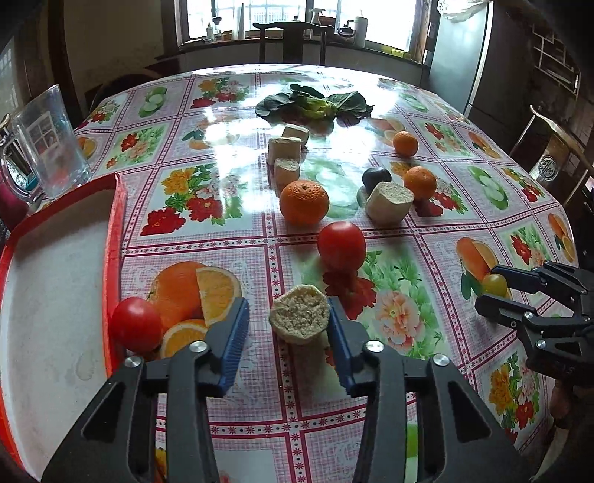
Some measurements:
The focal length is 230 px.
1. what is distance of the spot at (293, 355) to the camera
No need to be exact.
117 mm
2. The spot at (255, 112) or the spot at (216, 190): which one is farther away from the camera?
The spot at (255, 112)
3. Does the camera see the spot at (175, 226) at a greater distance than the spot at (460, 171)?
No
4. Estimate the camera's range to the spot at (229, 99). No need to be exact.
306 mm
